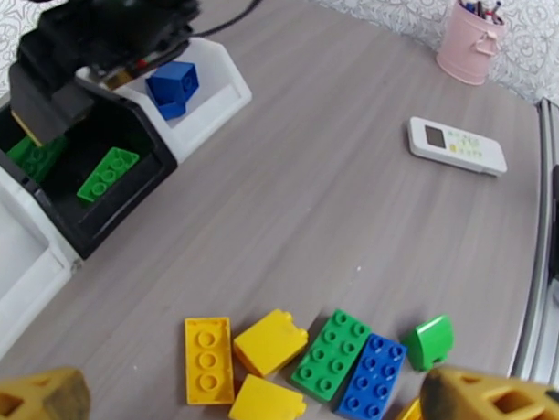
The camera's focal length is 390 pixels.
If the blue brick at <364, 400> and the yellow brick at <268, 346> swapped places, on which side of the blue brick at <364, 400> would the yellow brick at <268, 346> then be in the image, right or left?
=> Right.
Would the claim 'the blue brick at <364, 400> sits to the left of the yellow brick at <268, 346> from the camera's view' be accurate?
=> No.
